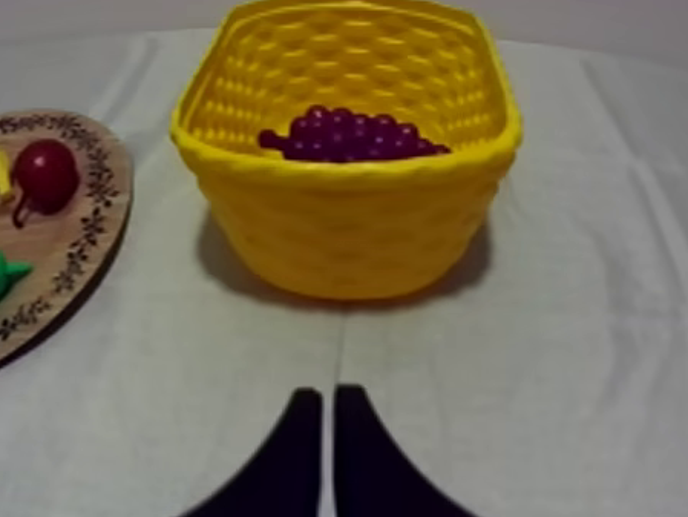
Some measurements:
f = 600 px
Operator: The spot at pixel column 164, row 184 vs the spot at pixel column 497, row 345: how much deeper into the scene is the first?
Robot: 97 mm
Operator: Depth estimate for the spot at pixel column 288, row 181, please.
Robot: 260 mm
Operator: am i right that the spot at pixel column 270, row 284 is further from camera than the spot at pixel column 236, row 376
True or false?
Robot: true
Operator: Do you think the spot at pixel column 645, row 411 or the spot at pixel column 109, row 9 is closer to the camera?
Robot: the spot at pixel column 645, row 411
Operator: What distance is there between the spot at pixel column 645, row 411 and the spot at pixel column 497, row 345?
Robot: 92 mm
